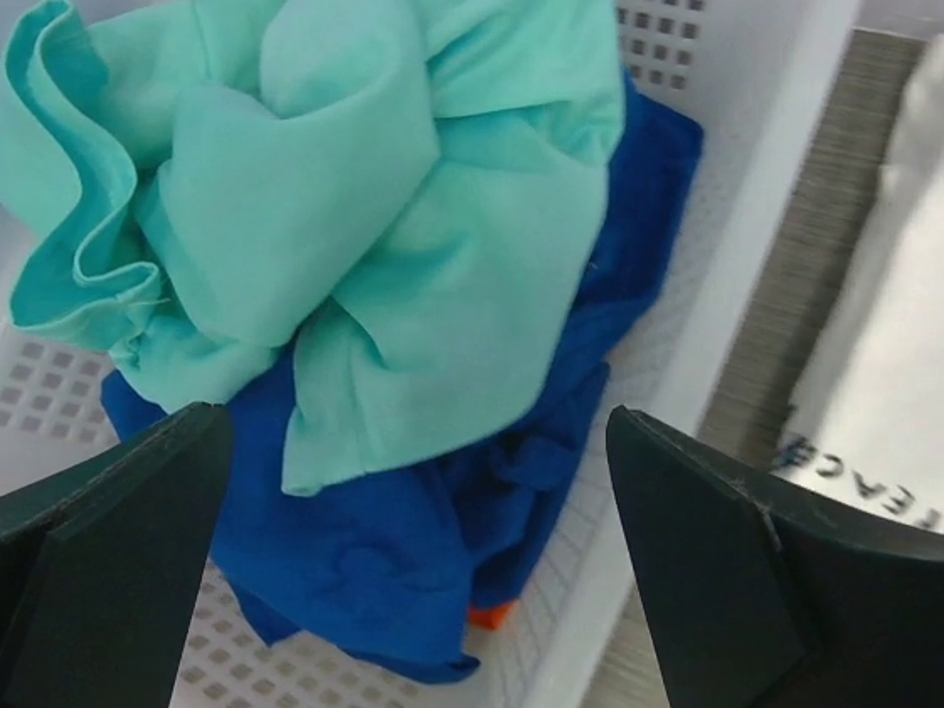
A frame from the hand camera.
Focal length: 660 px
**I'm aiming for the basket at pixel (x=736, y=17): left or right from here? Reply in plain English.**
Pretty sure it's right.

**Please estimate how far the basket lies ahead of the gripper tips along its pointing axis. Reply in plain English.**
6.8 inches forward.

